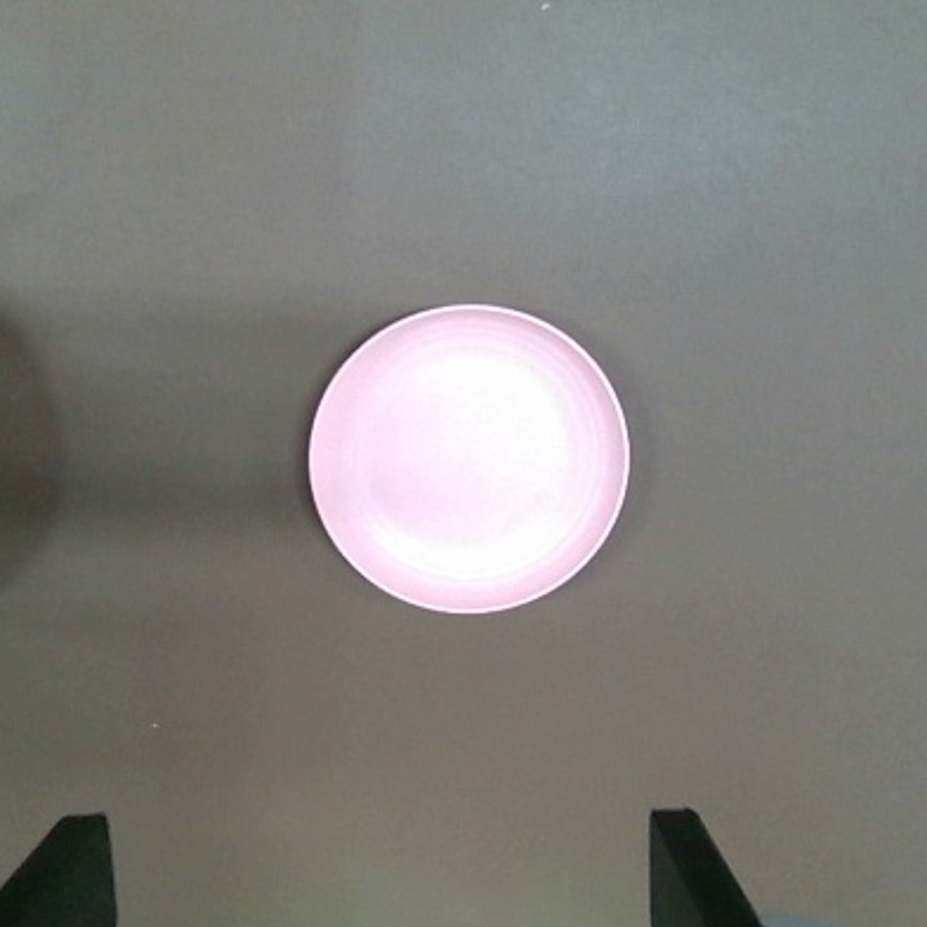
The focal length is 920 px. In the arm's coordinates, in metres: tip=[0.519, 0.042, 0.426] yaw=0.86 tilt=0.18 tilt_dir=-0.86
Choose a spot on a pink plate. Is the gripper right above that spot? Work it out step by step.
Pink plate: at (465, 456)
Where the gripper would land: (435, 396)
Gap right in the image ≈ 0.018 m
Gap up in the image ≈ -0.038 m
Image right, in the arm's axes = (cos(yaw), sin(yaw)) = (cos(0.86), sin(0.86)) = (0.652, 0.758)
Image up, in the arm's axes = (-sin(yaw), cos(yaw)) = (-0.758, 0.652)
Move = gap right × image right + gap up × image up = 0.018 × (0.652, 0.758) + (-0.038) × (-0.758, 0.652) = (0.041, -0.011) m
Target = tip + move = (0.519, 0.042) + (0.041, -0.011) = (0.560, 0.031) m
Length of the move = √(0.041² + (-0.011)²) = 0.042 m
Lined up (within 0.02 m)? 0.042 ≥ 0.02, so no
